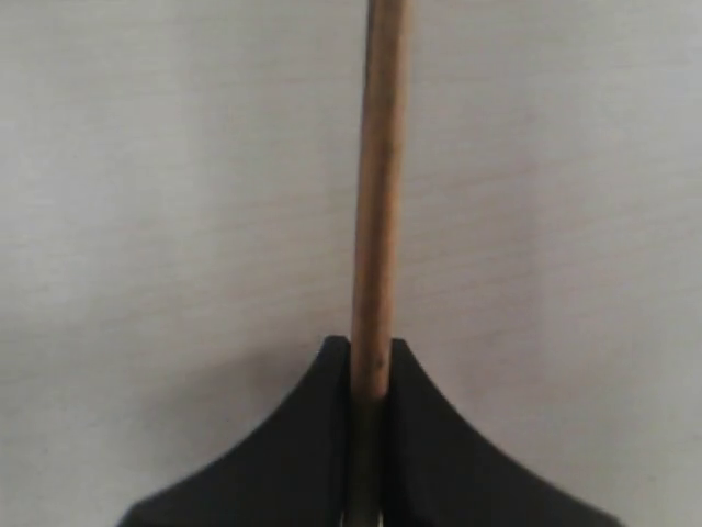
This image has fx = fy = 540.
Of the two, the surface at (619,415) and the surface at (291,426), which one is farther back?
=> That's the surface at (619,415).
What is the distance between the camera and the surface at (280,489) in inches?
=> 2.4 in from the camera.
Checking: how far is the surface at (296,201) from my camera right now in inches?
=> The depth is 4.8 in.
